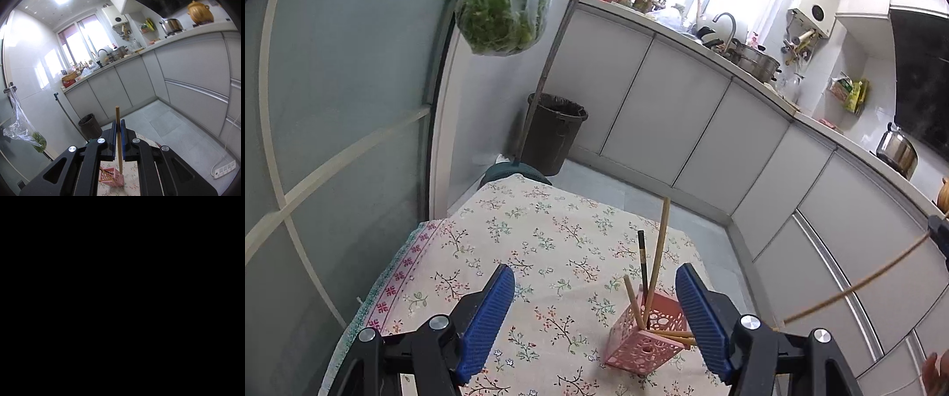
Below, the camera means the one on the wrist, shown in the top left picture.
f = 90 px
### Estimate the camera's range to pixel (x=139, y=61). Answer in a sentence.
I'd say 119 cm.

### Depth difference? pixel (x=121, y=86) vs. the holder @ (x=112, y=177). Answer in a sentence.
It's 99 cm deeper.

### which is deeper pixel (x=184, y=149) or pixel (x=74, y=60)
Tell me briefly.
Probably pixel (x=74, y=60).

